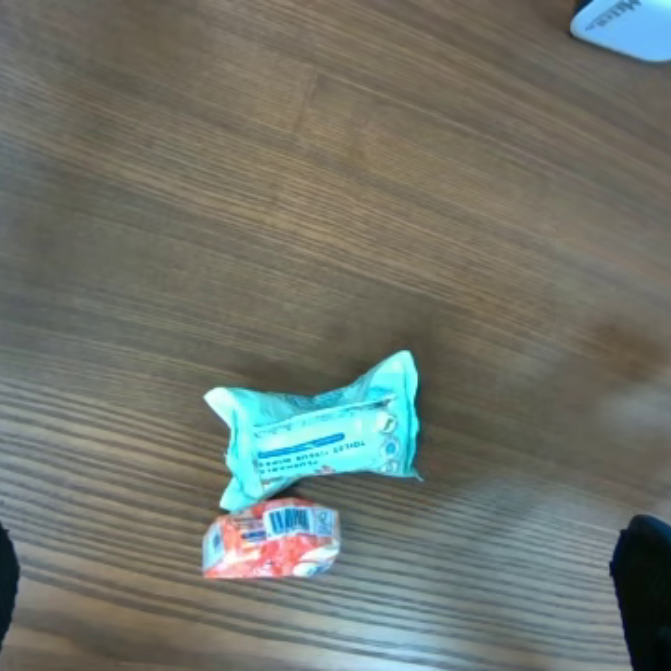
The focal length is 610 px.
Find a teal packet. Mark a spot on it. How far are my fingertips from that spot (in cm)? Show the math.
Where the fingertips would meet: pixel (313, 551), depth ≈ 9.5 cm
Teal packet: pixel (343, 429), depth ≈ 33.6 cm
Forward = object depth - fingertip depth = 33.6 - 9.5 = 24.1 cm
Right of the fingertips ≈ 1.4 cm
Down from the fingertips ≈ 1.8 cm
Total distance = √(forward² + right² + down²) = √(24.1² + 1.4² + 1.8²) = 24.2 cm
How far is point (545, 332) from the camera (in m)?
0.416
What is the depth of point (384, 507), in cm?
39.9
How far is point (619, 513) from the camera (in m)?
0.451
